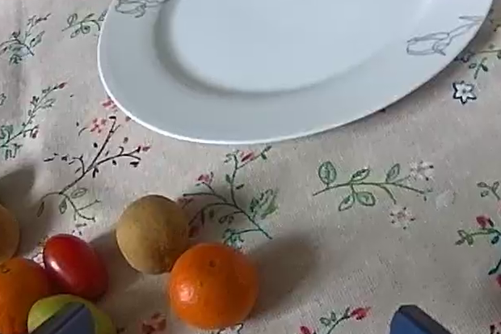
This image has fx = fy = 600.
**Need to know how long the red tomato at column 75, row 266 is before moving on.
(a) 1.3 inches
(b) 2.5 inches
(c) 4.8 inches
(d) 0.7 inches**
a

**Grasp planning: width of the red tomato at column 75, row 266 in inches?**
0.8 inches

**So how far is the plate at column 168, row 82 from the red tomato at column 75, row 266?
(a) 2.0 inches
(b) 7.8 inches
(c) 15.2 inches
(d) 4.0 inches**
d

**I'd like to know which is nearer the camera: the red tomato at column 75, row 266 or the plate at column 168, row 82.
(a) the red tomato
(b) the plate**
a

